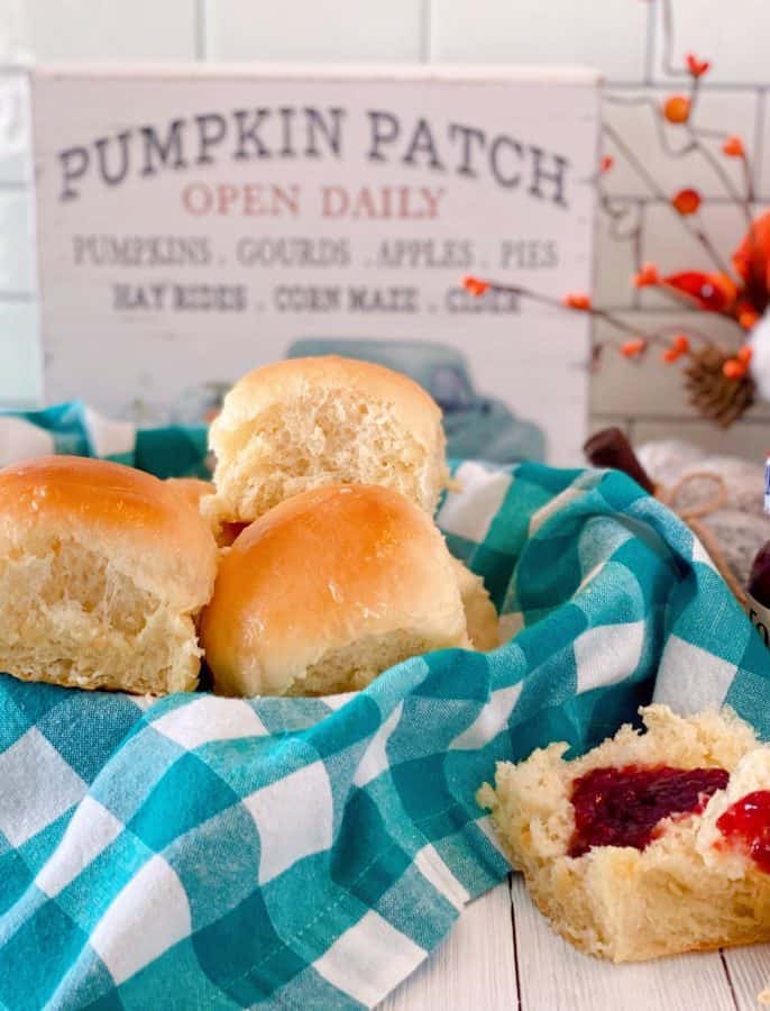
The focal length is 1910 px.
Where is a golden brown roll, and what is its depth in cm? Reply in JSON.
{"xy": [329, 595], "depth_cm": 46.2}
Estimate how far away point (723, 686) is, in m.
0.507
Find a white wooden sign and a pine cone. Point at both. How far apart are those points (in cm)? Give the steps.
White wooden sign: at (311, 228), depth ≈ 80.1 cm
Pine cone: at (717, 388), depth ≈ 84.3 cm
Offset in the image plane ≈ 18.9 cm
Depth offset = 84.3 − 80.1 = 4.2 cm
Distance = √(offset in the image plane² + depth offset²) = √(18.9² + 4.2²) = 19.4 cm
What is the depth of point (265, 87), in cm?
78.8
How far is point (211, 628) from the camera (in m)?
0.473
